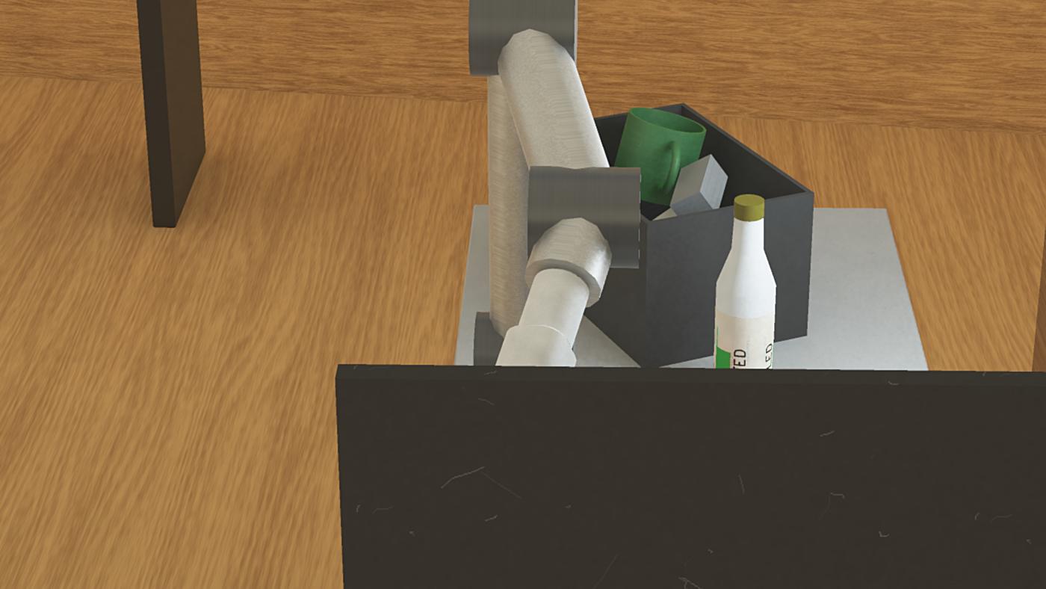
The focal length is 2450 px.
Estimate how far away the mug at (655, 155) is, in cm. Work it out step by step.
Physical size ≈ 7.9 cm
Opposite edges: (620, 146), (687, 165)
Size in the image = sqrt((687 - 620)^2 + (165 - 146)^2) = 70 px
Distance from the camera = focal length * physical size / size in the image = 2450 * 7.9 / 70 = 276.5 cm
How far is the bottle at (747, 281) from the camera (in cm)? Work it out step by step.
Physical size ≈ 5.7 cm
Opposite edges: (717, 280), (774, 282)
Size in the image = sqrt((774 - 717)^2 + (282 - 280)^2) = 57 px
Distance from the camera = focal length * physical size / size in the image = 2450 * 5.7 / 57 = 245.0 cm
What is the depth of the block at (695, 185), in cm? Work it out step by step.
Physical size ≈ 5.2 cm
Opposite edges: (677, 180), (723, 193)
Size in the image = sqrt((723 - 677)^2 + (193 - 180)^2) = 48 px
Distance from the camera = focal length * physical size / size in the image = 2450 * 5.2 / 48 = 265.4 cm
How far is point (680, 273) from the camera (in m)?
2.589
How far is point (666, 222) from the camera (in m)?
2.556
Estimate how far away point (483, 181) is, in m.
5.295
